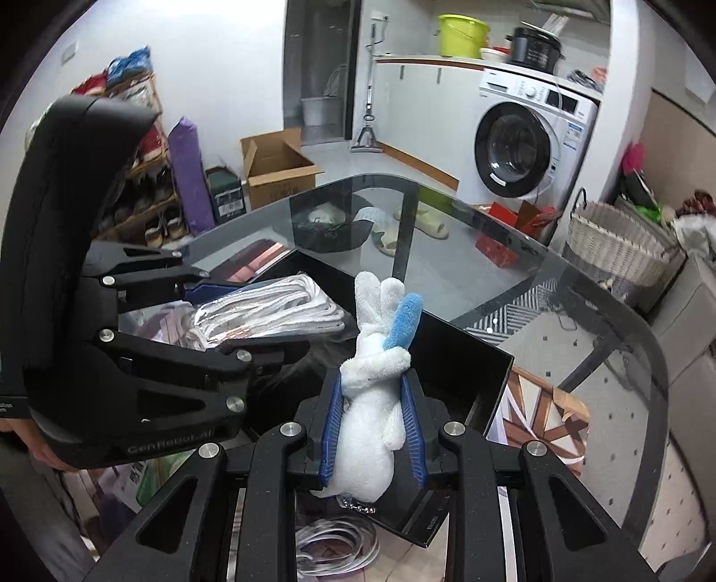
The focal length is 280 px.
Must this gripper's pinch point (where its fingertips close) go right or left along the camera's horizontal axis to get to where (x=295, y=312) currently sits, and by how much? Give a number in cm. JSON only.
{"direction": "left", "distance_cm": 4.4}

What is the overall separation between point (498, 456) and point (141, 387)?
0.114m

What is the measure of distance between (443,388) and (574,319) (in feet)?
0.981

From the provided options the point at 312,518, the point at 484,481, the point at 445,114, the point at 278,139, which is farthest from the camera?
the point at 445,114

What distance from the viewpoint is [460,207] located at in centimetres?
46.4

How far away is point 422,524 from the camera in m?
0.095

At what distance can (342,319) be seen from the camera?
0.531 ft

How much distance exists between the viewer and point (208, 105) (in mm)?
905

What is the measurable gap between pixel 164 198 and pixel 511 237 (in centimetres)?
137.7

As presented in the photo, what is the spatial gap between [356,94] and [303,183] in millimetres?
1349

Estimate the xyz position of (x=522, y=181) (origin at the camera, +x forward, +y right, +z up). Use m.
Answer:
(0.984, 0.666, 0.570)

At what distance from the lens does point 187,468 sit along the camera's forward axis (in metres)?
0.054

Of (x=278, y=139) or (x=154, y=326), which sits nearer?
(x=154, y=326)

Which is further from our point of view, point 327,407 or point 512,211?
point 512,211

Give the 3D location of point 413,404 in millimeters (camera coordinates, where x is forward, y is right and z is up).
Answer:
(93, 15, -34)

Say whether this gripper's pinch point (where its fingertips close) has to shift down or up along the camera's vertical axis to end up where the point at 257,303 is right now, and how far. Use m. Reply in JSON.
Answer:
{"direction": "up", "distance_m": 0.040}

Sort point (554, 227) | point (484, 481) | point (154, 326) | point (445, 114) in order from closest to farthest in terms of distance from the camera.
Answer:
point (484, 481)
point (154, 326)
point (554, 227)
point (445, 114)

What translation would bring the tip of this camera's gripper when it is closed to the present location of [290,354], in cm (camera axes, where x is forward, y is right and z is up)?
(1.3, -4.5, 1.3)

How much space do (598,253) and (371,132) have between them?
2.016 m

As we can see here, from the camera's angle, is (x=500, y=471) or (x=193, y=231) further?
(x=193, y=231)

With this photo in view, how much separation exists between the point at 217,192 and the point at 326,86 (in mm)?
1516

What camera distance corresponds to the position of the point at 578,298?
343 millimetres

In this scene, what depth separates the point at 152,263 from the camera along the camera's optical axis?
0.120 meters

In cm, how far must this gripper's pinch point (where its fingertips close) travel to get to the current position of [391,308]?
4.0

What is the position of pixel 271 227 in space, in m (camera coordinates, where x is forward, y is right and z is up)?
(0.419, -0.164, 0.136)

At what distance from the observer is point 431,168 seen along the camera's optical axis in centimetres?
167.8

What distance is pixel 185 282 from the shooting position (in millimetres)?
128
